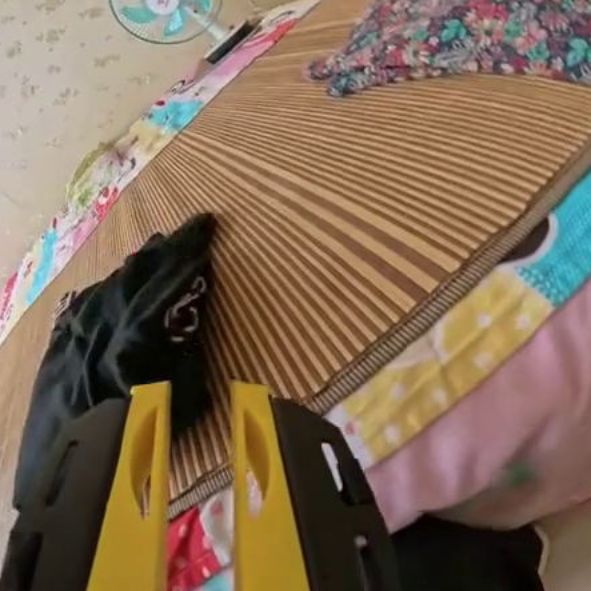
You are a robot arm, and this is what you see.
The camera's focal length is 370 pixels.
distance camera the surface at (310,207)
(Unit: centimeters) The camera is 38.8 centimeters from the surface at (310,207).
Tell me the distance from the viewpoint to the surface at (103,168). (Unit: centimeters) Somewhere near 132.3 centimeters.
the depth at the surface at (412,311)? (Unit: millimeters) 239 millimeters, roughly.
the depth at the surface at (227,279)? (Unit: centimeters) Close to 39.1 centimeters.
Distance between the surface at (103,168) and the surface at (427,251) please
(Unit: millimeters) roughly 1413 millimeters
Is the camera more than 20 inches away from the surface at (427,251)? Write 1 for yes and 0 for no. 0
